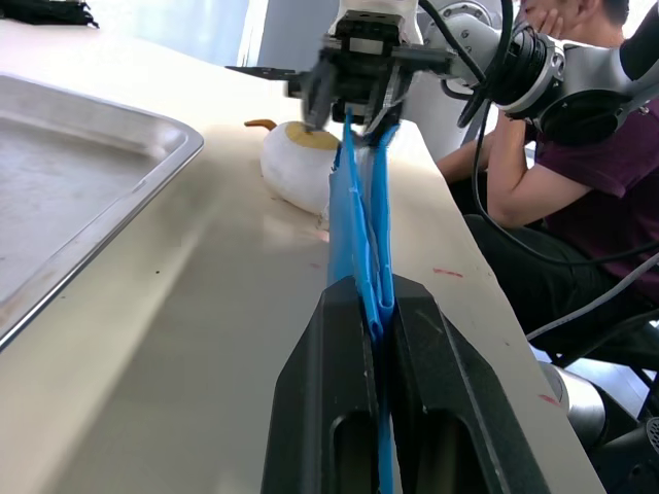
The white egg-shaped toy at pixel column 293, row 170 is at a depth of 263 millimeters.
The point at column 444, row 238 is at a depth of 305 millimeters.
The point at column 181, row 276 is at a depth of 189 millimeters.
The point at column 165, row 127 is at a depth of 287 millimeters.
